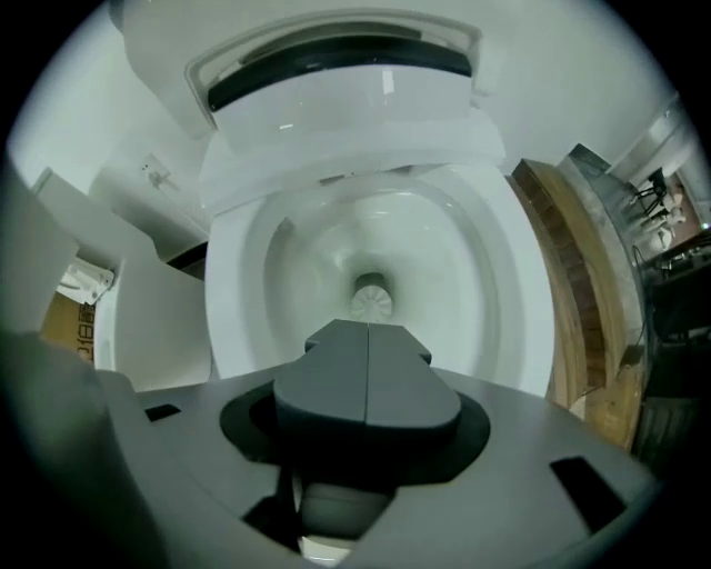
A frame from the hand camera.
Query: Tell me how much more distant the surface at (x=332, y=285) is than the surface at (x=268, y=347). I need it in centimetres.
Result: about 18.0 centimetres
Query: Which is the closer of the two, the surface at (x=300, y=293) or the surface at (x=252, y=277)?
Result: the surface at (x=252, y=277)
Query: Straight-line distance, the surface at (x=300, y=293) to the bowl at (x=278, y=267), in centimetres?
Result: about 6.3 centimetres
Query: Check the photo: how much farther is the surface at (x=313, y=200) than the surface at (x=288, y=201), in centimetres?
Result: about 4.0 centimetres
